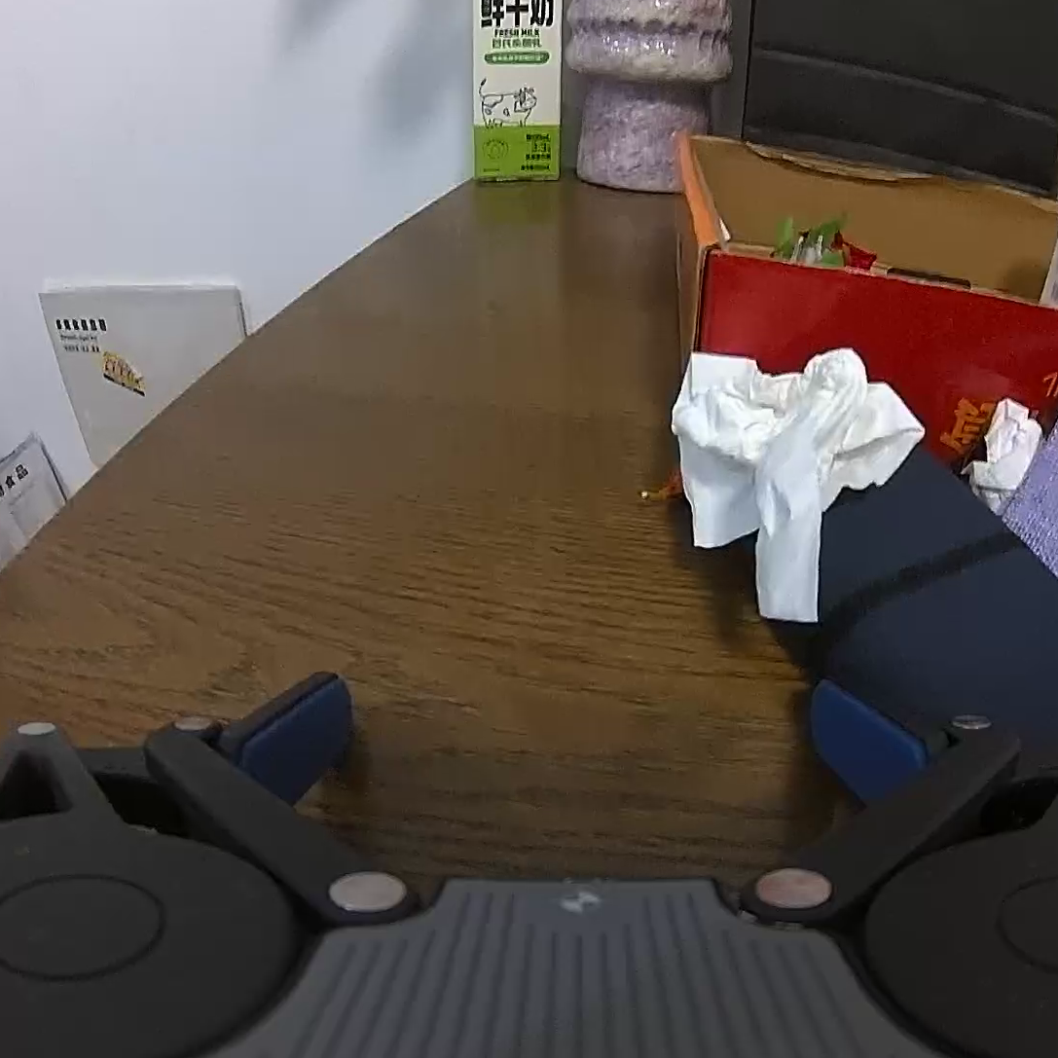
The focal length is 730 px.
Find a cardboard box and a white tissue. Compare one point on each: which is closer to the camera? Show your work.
Cardboard box: pixel (965, 343), depth ≈ 20.0 cm
White tissue: pixel (770, 449), depth ≈ 16.0 cm
Comparison: 16.0 < 20.0
Closer: white tissue
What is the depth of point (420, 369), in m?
0.293
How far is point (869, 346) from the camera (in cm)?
20.6
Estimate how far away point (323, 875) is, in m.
0.061
